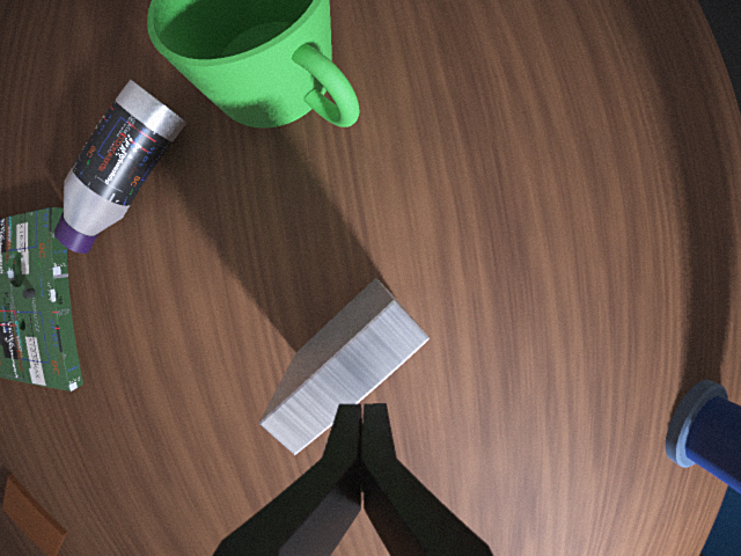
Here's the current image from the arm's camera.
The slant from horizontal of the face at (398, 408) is 0 deg.
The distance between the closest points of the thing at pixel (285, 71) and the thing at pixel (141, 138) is 0.8 inches.
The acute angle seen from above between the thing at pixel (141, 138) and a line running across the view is 51 deg.
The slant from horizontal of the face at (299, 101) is 88 deg.
